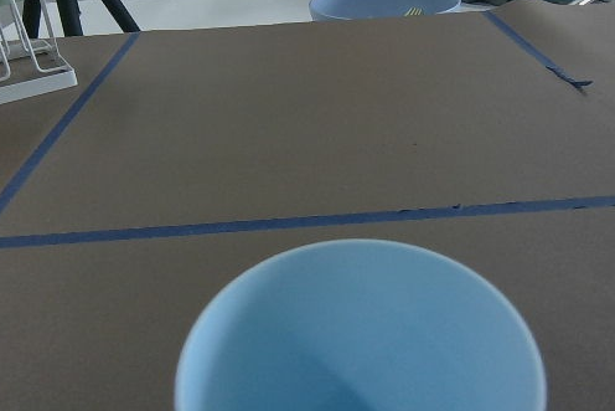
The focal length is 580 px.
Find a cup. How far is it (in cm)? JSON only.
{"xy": [361, 354], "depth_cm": 18.7}
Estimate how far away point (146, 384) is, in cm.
22.4
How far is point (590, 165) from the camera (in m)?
0.353
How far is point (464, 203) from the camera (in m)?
0.323
